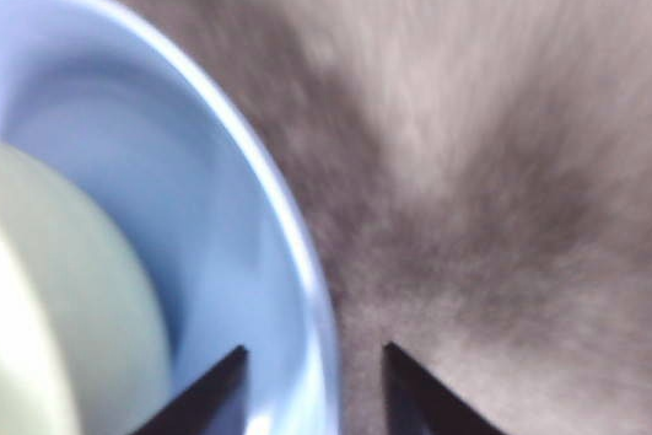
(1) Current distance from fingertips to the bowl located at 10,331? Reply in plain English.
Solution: Straight-line range from the fingertips to the bowl located at 10,331: 63 millimeters.
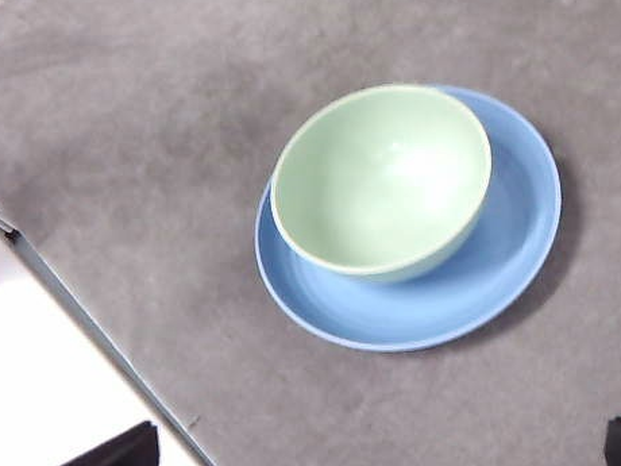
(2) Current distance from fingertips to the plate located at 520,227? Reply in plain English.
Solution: Straight-line range from the fingertips to the plate located at 520,227: 281 millimeters.
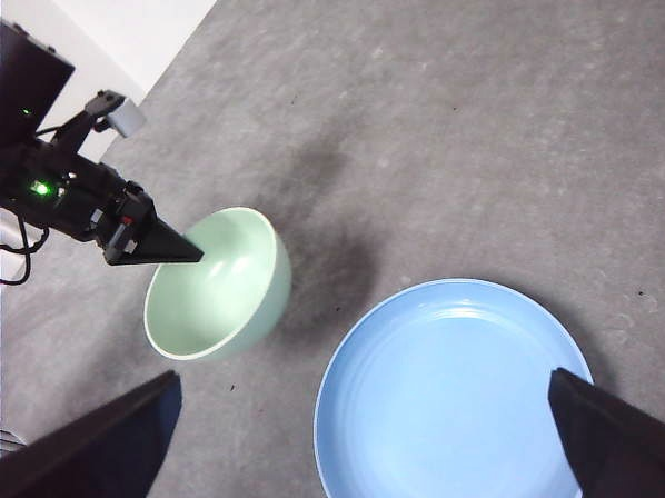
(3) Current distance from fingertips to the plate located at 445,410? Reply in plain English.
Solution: Straight-line range from the fingertips to the plate located at 445,410: 258 millimeters.
